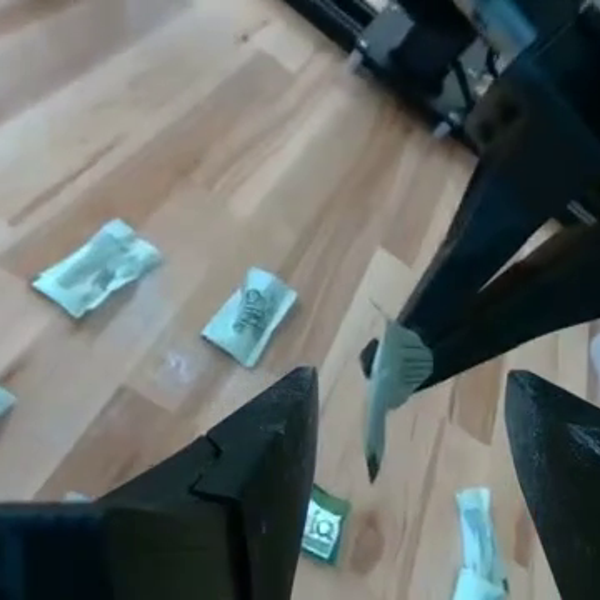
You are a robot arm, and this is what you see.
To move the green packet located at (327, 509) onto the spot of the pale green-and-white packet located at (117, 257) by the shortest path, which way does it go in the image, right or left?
left
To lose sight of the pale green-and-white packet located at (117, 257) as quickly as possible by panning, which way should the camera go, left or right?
right
